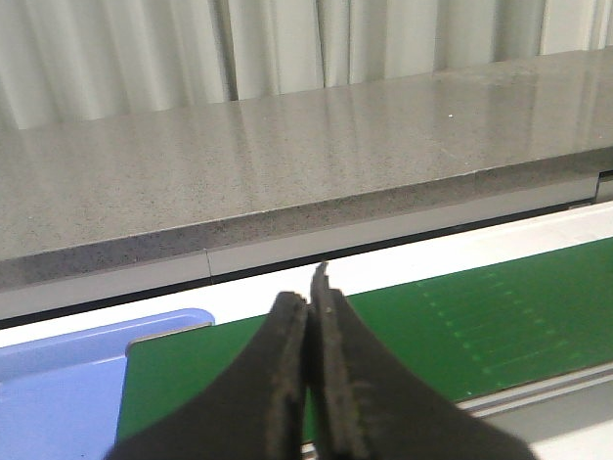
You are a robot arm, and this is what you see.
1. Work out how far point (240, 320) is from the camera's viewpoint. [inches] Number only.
18
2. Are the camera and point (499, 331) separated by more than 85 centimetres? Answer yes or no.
No.
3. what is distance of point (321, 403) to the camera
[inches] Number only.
3
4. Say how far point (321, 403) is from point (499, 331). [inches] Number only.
15
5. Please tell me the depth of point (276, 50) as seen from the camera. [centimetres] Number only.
114
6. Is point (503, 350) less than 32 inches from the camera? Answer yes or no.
Yes.
